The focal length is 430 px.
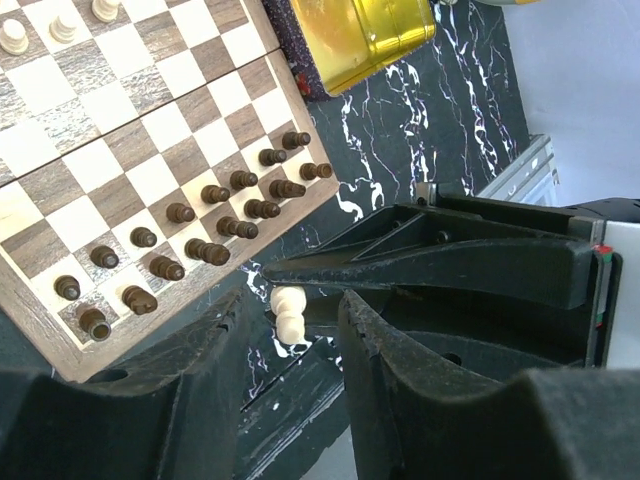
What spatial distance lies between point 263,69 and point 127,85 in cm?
11.7

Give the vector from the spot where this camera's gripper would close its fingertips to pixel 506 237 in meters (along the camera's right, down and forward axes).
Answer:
(0.082, -0.020, 0.022)

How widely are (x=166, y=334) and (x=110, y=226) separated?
0.361ft

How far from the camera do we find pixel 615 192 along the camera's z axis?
0.702m

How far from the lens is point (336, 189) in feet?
1.422

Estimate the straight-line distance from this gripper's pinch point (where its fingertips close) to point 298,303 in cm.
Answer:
3.4

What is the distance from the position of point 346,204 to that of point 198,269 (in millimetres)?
190

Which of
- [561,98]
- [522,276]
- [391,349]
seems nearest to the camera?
[391,349]

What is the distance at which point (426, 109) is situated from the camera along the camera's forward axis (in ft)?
1.776

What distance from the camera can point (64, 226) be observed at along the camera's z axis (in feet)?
0.938

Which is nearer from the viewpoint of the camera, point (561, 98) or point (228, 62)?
point (228, 62)

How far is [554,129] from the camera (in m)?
0.700

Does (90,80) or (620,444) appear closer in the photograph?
(620,444)

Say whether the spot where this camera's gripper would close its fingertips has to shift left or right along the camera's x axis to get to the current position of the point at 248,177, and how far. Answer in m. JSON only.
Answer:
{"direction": "left", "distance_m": 0.048}

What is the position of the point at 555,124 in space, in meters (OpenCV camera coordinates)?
(0.370, -0.182, 0.695)

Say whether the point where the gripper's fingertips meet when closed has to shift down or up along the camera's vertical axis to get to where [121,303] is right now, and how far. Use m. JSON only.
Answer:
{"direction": "down", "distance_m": 0.028}

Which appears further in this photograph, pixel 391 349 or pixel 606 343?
pixel 606 343

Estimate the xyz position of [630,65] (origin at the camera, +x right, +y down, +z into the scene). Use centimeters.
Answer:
(40.5, -22.8, 58.1)

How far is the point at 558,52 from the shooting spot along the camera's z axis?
626mm

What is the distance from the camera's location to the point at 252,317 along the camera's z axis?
0.415m

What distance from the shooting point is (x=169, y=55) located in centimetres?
31.9

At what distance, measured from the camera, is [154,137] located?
31.8cm

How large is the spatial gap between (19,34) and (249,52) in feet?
0.546

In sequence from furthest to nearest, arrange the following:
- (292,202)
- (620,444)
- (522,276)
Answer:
(292,202) > (522,276) > (620,444)

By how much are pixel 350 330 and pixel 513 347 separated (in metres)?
0.086

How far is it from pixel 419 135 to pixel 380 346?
1.592ft

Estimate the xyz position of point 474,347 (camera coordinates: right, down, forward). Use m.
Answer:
(0.061, 0.042, 0.172)
